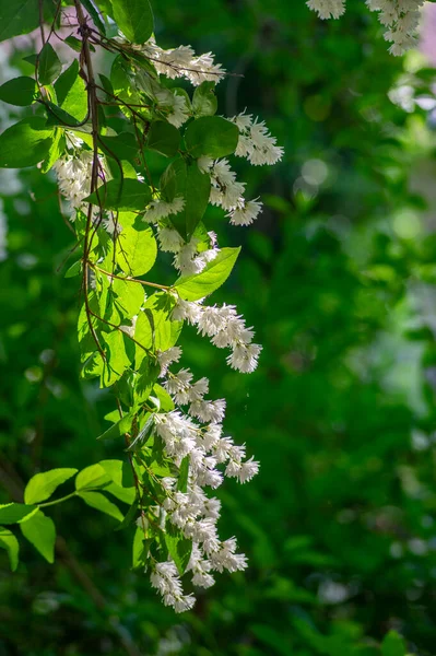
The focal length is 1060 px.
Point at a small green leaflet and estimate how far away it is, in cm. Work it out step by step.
Location: (187, 190)
Edges: (180, 157), (190, 235)
Span in the image = √((190 - 180)² + (235 - 157)²) = 79 px
Physical span ≈ 6.0 cm
Depth = focal length × physical span / span in the image = 1060 × 6.0 / 79 = 80.5 cm
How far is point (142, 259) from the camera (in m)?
0.871
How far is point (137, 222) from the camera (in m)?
0.860
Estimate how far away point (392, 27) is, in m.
0.881
